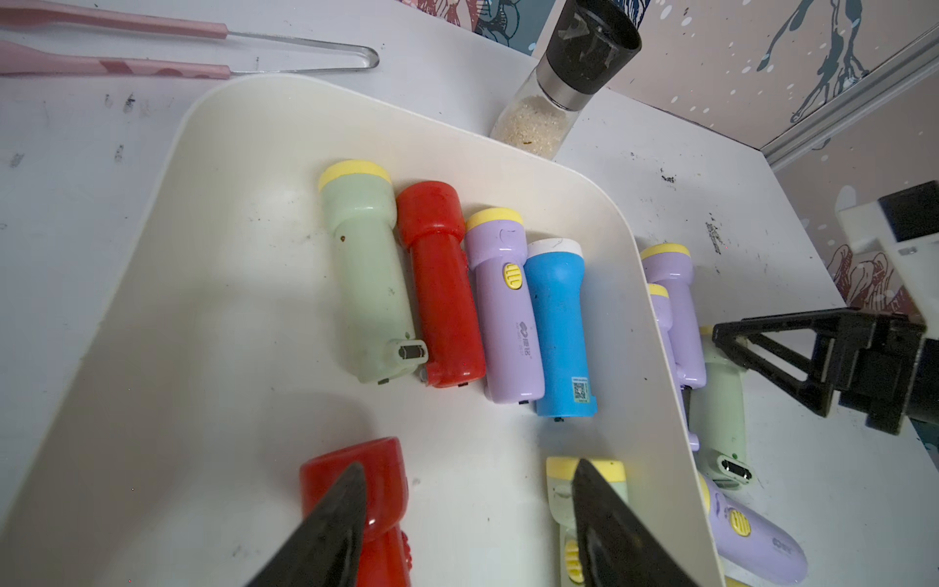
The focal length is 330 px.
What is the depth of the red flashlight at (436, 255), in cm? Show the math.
True span ≈ 12.2 cm
Edge pixels: (423, 182), (461, 384)
Span in the image = √((461 − 423)² + (384 − 182)²) = 206 px
Distance = focal length × true span / span in the image = 330 × 12.2 / 206 = 19.5 cm
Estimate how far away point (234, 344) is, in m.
0.175
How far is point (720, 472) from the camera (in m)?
0.242
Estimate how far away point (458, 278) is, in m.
0.206
